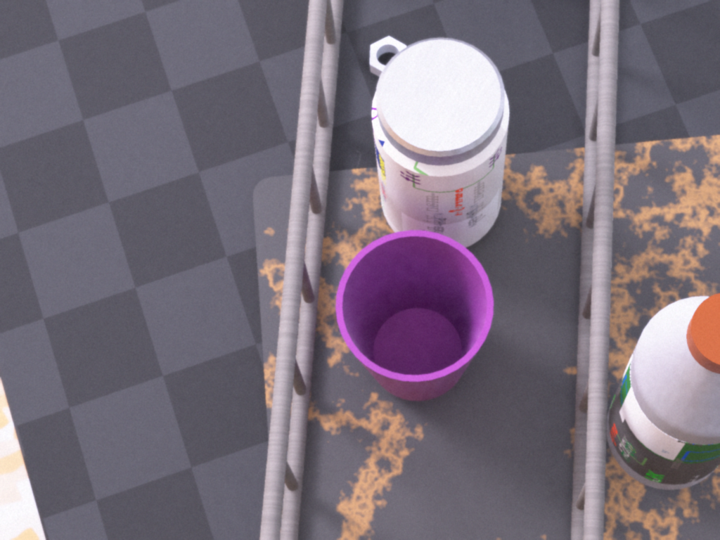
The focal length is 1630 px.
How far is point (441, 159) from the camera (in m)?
0.72
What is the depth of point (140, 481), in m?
0.82
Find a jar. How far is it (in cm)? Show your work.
Location: (441, 139)
Edge pixels: (374, 135), (505, 147)
Apparent size = √((505 - 374)² + (147 - 135)²) = 132 px
Physical size ≈ 6.0 cm
Depth = focal length × physical size / apparent size = 1630 × 6.0 / 132 = 74.1 cm
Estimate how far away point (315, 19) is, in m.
0.79
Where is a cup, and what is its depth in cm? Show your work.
Location: (415, 311)
Edge pixels: (370, 372), (457, 242)
Apparent size = √((457 - 370)² + (372 - 242)²) = 156 px
Physical size ≈ 7.4 cm
Depth = focal length × physical size / apparent size = 1630 × 7.4 / 156 = 77.3 cm
